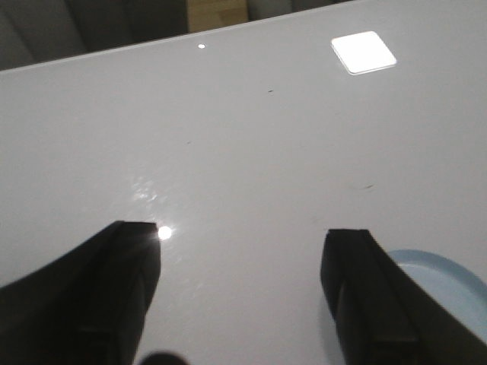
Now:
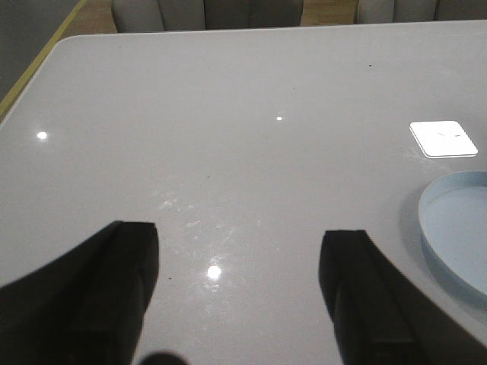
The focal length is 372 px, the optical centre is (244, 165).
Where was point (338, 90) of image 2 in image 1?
[244, 141]
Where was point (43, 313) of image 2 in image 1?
on the gripper
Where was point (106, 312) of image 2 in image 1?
on the gripper
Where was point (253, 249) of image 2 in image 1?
out of view
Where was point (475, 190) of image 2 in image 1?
hidden
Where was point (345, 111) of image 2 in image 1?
[253, 173]
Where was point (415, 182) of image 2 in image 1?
hidden
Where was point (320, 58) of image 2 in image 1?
[220, 91]
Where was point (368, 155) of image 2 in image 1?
[282, 239]
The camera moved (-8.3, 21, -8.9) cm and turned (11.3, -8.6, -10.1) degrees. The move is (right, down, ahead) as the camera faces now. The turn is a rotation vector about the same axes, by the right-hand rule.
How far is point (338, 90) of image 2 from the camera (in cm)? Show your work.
Match in image 1: (244, 141)
Lens distortion: small
Without the rotation = (244, 141) rotated by (-11.3, 8.6, 10.1) degrees = (298, 220)
Shift in y = 220 − 90 = 130 px
Pixels from centre = 220 − 165 = 55 px
Depth = (focal length × move down − pixels from centre × move ahead) / shift = (372 × 21 − 55 × (-8.9)) / 130 = (7812 − (-489.5)) / 130 = 8301.5 / 130 = 63.9 cm
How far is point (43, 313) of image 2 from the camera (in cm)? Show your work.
Match in image 1: it moves with the camera, so can't triangulate
Estimated depth ≈ 6.9 cm
